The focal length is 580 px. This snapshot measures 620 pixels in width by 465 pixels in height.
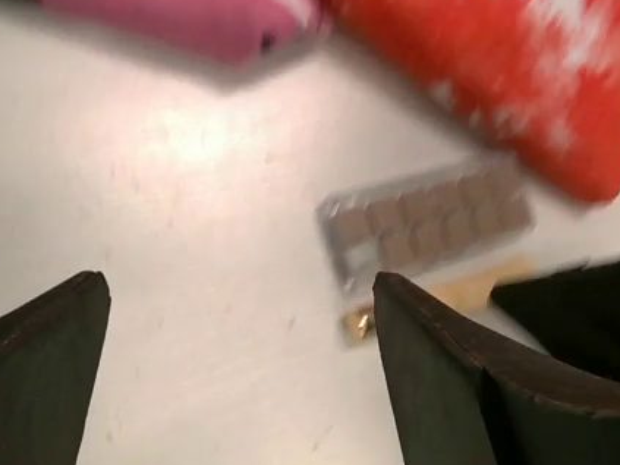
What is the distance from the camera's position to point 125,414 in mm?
268

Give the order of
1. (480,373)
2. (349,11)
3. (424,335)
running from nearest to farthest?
(480,373) < (424,335) < (349,11)

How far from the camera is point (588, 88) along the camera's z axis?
356 millimetres

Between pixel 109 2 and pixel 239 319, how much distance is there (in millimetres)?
170

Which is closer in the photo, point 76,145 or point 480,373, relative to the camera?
point 480,373

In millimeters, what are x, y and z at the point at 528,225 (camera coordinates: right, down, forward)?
(131, -5, 356)

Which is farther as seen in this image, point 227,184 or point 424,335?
point 227,184

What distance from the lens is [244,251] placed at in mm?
302

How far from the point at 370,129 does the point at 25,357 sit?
0.892ft

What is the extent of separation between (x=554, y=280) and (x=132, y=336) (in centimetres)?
19.6

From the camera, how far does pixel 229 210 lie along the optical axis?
0.30 m

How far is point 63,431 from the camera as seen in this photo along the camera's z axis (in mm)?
115

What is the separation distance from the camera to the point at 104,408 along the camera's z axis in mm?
265

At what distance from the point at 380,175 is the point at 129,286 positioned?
0.15 m

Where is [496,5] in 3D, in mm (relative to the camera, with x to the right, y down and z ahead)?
(107, -132, 338)

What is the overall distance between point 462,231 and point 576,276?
0.307 ft

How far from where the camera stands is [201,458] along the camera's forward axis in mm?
278

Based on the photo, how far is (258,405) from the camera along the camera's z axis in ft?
0.96

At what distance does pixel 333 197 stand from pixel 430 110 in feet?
0.29

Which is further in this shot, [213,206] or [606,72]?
[606,72]

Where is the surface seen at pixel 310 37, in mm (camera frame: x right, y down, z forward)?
(0, -115, 336)

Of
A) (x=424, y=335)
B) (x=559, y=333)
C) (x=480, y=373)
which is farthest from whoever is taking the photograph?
(x=559, y=333)

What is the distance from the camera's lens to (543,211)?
14.80 inches
